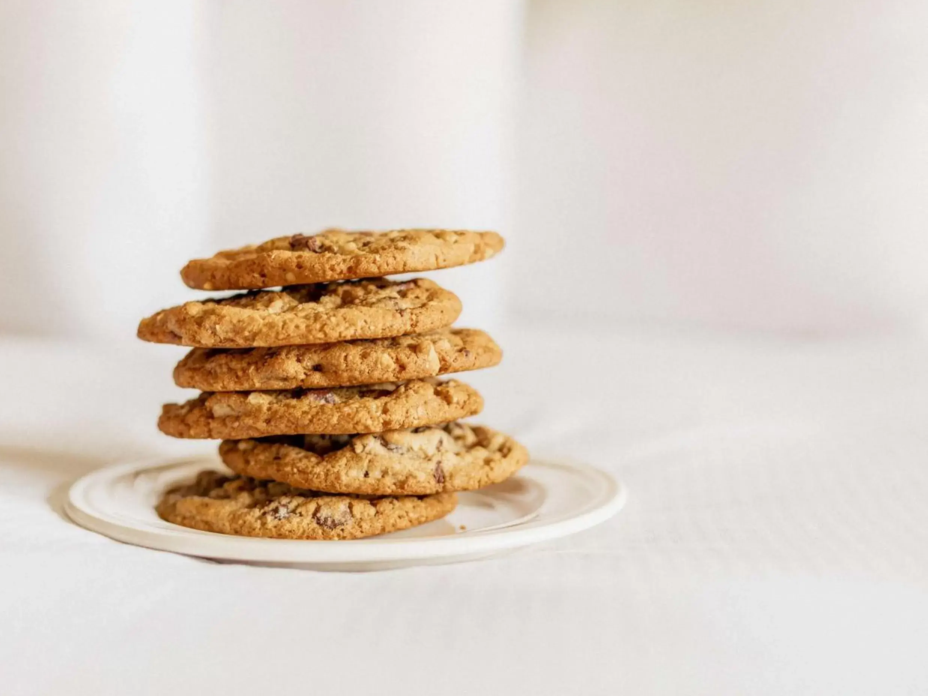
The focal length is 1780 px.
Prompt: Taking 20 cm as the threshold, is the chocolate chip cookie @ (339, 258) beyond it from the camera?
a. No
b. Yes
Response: b. Yes

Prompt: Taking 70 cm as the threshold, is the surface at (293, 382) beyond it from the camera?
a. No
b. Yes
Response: a. No

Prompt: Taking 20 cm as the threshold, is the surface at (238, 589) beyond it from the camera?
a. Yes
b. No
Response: a. Yes

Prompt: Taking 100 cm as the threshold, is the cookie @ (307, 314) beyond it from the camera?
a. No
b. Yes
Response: a. No

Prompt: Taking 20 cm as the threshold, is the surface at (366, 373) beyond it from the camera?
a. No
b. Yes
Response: b. Yes

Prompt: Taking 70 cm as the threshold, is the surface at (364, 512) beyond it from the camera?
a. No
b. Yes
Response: a. No

